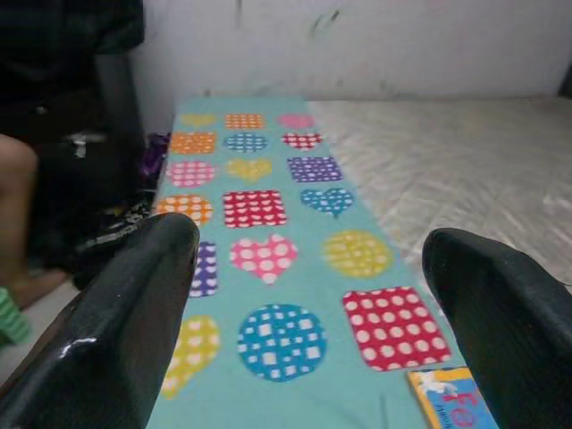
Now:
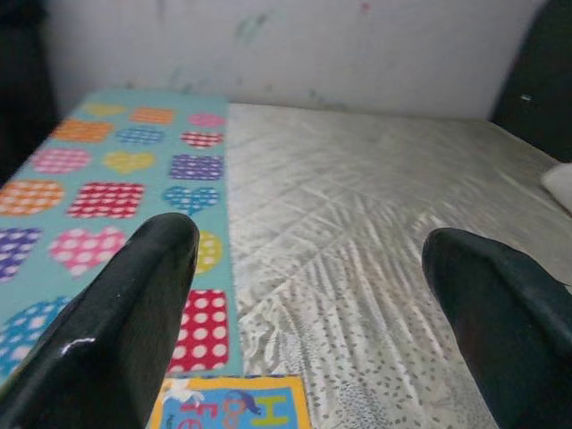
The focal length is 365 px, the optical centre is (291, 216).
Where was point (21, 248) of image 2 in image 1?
[206, 261]
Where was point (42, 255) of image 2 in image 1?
[229, 266]
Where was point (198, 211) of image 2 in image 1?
[341, 212]
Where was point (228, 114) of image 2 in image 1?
[311, 113]
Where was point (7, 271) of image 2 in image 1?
[208, 284]
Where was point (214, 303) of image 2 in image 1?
[409, 299]
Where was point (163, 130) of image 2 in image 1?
[262, 135]
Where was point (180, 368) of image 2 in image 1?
[416, 363]
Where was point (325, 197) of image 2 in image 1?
[449, 188]
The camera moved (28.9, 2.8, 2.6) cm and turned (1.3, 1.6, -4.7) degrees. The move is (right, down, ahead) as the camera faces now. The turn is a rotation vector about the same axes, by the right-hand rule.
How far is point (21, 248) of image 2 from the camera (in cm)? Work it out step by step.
Same point in image 1: (206, 261)
Lens distortion: small
Without the rotation = (206, 261) rotated by (-1.3, -1.6, 4.7) degrees = (191, 262)
Parallax in x = 191 − 21 = 170 px
Pixels from centre = 191 − 291 = -100 px
Depth = (focal length × move right − pixels from centre × move ahead) ÷ parallax = (365 × 28.9 − (-100) × 2.6) ÷ 170 = (10548.5 − (-260)) ÷ 170 = 10808.5 ÷ 170 = 63.6 cm
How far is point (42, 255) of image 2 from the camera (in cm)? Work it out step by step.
Same point in image 1: (229, 266)
Lens distortion: small
Without the rotation = (229, 266) rotated by (-1.3, -1.6, 4.7) degrees = (214, 269)
Parallax in x = 214 − 42 = 172 px
Pixels from centre = 214 − 291 = -77 px
Depth = (focal length × move right − pixels from centre × move ahead) ÷ parallax = (365 × 28.9 − (-77) × 2.6) ÷ 172 = (10548.5 − (-200.2)) ÷ 172 = 10748.7 ÷ 172 = 62.5 cm
